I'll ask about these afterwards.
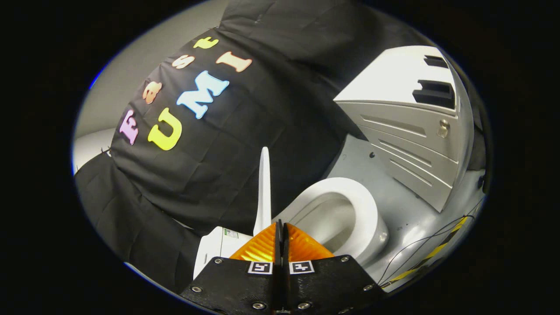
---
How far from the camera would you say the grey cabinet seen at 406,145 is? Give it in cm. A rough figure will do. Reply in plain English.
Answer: The distance between the lens and the grey cabinet seen at 406,145 is 27 cm.
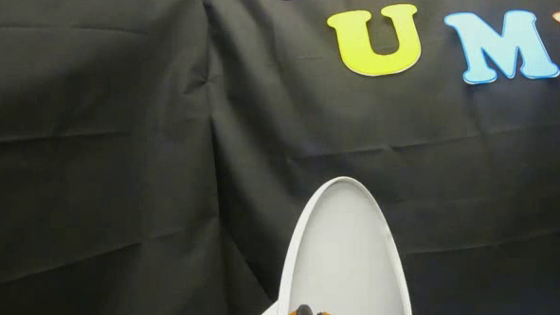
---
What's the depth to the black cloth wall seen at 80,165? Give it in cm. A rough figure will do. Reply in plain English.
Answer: The depth of the black cloth wall seen at 80,165 is 73 cm.
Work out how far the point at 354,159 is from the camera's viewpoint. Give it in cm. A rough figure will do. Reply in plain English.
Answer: Relative to the camera, the point at 354,159 sits at a depth of 96 cm.
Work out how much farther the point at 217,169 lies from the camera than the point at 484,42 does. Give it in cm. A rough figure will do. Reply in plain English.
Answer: The point at 217,169 is more remote from the camera than the point at 484,42 by 35 cm.
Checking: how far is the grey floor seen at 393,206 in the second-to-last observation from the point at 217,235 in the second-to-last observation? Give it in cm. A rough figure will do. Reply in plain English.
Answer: distance from the grey floor seen at 393,206 in the second-to-last observation to the point at 217,235 in the second-to-last observation is roughly 82 cm
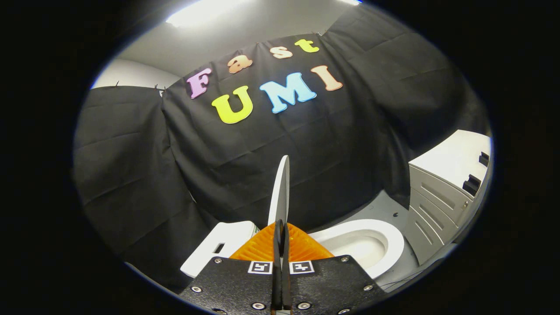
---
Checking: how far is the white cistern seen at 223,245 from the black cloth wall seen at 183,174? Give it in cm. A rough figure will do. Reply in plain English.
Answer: A straight line from the white cistern seen at 223,245 to the black cloth wall seen at 183,174 would be 85 cm long.
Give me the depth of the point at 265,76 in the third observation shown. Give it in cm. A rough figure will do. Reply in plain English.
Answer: The depth at the point at 265,76 in the third observation shown is 91 cm.
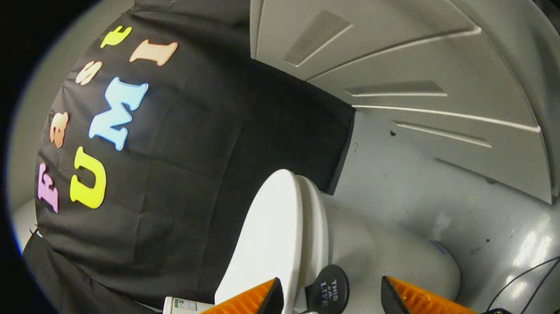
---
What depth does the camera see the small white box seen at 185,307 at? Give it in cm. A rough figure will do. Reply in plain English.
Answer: In this image, the depth of the small white box seen at 185,307 is roughly 40 cm.
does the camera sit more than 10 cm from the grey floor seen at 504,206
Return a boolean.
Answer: true
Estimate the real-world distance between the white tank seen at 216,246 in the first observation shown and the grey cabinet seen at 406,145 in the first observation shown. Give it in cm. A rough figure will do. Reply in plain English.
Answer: The distance separating the white tank seen at 216,246 in the first observation shown and the grey cabinet seen at 406,145 in the first observation shown is roughly 68 cm.
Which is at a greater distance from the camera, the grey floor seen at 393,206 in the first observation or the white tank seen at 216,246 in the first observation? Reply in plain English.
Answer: Of the grey floor seen at 393,206 in the first observation and the white tank seen at 216,246 in the first observation, the one with the larger depth is the grey floor.
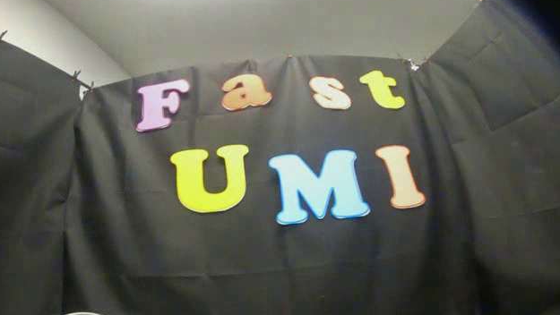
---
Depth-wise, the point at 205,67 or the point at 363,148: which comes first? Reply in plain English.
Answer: Between the point at 205,67 and the point at 363,148, the one closer to the camera is the point at 363,148.
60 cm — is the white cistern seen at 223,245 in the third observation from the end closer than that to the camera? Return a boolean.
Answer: true
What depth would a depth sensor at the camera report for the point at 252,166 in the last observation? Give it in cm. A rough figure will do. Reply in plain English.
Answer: The distance between the camera and the point at 252,166 in the last observation comes out to 115 cm.
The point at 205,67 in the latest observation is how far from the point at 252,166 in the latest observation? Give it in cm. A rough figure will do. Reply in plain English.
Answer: In the real scene, the point at 252,166 in the latest observation and the point at 205,67 in the latest observation are separated by 66 cm, point to point.
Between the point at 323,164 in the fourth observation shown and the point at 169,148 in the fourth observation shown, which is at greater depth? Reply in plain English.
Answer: Seen from the camera, of the point at 323,164 in the fourth observation shown and the point at 169,148 in the fourth observation shown the further one is the point at 323,164 in the fourth observation shown.
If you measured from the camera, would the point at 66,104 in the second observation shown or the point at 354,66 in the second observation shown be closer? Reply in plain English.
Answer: Looking at the point at 66,104 in the second observation shown and the point at 354,66 in the second observation shown, the camera sits closer to the point at 66,104 in the second observation shown.
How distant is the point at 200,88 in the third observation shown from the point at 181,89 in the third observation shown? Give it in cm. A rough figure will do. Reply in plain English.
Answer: Straight-line distance, the point at 181,89 in the third observation shown to the point at 200,88 in the third observation shown: 23 cm.
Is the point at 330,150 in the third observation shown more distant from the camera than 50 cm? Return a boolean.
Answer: true
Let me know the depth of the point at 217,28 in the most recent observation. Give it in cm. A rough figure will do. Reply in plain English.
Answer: The distance between the camera and the point at 217,28 in the most recent observation comes out to 219 cm.
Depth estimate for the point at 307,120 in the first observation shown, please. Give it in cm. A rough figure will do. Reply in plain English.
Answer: The distance from the camera to the point at 307,120 in the first observation shown is 105 cm.
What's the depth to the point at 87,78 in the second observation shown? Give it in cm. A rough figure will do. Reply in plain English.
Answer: The distance between the camera and the point at 87,78 in the second observation shown comes out to 77 cm.
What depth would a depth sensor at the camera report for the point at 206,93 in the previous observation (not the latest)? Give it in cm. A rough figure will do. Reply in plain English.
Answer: The distance between the lens and the point at 206,93 in the previous observation (not the latest) is 99 cm.
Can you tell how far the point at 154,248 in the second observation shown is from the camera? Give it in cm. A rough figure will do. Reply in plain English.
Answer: The point at 154,248 in the second observation shown appears at a camera distance of 88 cm.
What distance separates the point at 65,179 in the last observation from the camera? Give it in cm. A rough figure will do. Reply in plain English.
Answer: The depth of the point at 65,179 in the last observation is 106 cm.
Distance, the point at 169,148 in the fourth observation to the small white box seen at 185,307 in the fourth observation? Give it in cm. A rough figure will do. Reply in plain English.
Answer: The estimated distance from the small white box seen at 185,307 in the fourth observation to the point at 169,148 in the fourth observation is 76 cm.
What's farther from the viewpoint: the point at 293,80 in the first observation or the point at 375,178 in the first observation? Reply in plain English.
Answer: Between the point at 293,80 in the first observation and the point at 375,178 in the first observation, the greater distance from the camera belongs to the point at 293,80 in the first observation.
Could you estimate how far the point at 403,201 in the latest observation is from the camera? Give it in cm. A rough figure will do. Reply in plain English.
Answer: The depth at the point at 403,201 in the latest observation is 111 cm.
